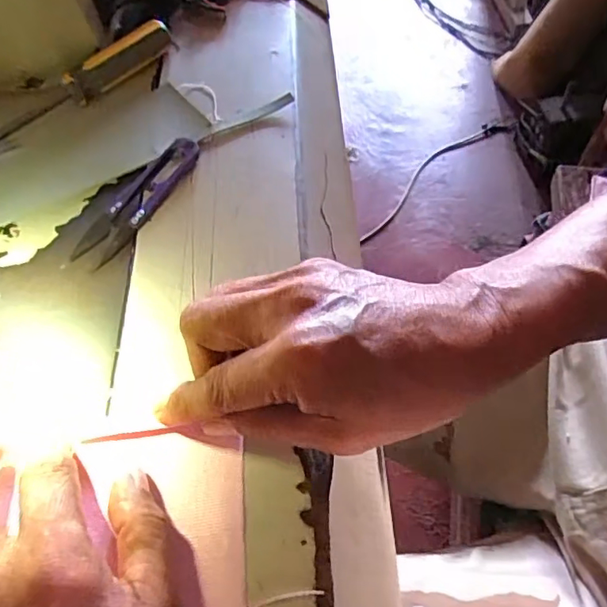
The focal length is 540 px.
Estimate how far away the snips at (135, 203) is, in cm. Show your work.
Opposite edges: (185, 138), (74, 260)
Real size ~ 9.7 cm
Apparent size = sqrt((185 - 74)**2 + (260 - 138)**2) = 165 px
Depth = focal length * real size / apparent size = 540 * 9.7 / 165 = 31.7 cm
